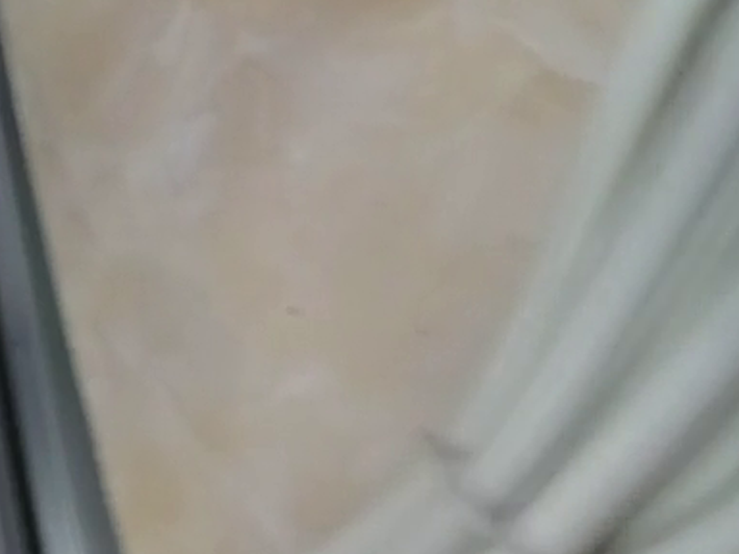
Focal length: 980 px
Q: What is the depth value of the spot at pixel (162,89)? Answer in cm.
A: 18.0
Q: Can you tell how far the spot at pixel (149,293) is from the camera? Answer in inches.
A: 6.4
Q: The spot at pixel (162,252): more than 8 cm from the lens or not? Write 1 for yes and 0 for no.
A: 1
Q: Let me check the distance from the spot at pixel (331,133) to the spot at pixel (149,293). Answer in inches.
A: 1.6
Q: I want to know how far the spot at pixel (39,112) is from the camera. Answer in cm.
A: 19.2
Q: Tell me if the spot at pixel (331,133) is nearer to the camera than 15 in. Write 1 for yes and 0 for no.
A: 1
